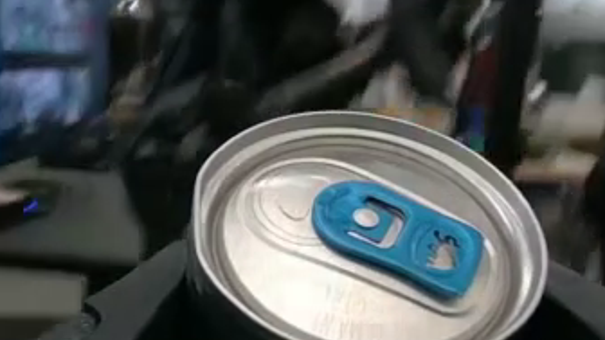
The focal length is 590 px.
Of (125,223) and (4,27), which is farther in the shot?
(125,223)

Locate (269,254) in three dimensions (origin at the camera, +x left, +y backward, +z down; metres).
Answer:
(0.005, -0.084, 0.012)

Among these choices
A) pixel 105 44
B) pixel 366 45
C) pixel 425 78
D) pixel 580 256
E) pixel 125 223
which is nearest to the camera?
pixel 425 78

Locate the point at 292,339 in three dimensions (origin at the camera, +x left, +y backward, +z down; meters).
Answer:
(0.001, -0.075, 0.022)

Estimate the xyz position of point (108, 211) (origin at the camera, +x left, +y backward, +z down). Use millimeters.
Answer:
(430, -1280, 92)

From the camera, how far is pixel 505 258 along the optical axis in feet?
0.292

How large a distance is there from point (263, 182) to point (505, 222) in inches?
1.52

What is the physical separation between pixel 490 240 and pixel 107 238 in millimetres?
1112

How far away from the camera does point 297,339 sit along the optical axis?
0.248 feet

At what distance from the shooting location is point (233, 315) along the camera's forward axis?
0.077 m

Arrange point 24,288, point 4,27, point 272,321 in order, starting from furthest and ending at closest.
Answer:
point 24,288
point 4,27
point 272,321

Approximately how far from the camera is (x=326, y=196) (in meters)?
0.090

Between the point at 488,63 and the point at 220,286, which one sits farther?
the point at 488,63

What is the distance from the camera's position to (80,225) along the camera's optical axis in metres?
1.171

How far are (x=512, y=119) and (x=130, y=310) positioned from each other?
0.624 m

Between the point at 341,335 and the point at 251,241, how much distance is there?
0.062 ft

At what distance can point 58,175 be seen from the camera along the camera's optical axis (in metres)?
1.509

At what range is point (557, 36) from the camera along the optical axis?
15.258 feet

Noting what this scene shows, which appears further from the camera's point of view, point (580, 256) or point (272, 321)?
point (580, 256)

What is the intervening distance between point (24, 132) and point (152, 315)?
120.3 cm

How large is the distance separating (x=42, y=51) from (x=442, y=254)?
1264 millimetres

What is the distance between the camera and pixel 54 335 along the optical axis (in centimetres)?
7.0

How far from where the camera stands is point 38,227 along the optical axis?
3.726 ft
